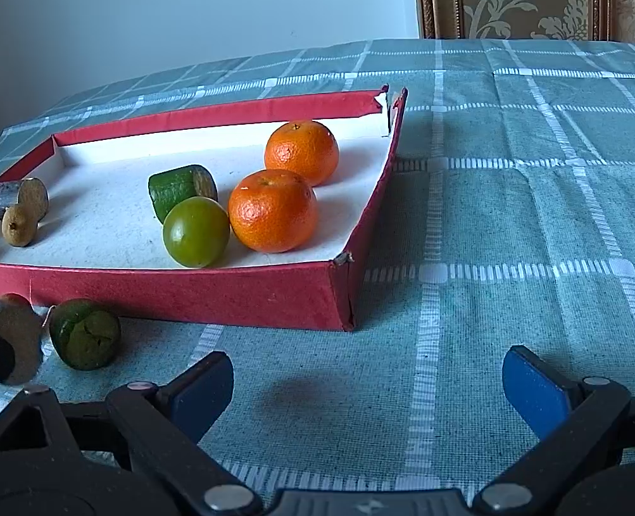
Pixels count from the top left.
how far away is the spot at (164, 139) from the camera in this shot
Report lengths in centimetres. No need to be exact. The depth is 36 cm.
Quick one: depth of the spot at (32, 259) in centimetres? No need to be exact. It's 28 cm away.
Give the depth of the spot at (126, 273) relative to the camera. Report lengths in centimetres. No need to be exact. Somewhere near 19 cm.
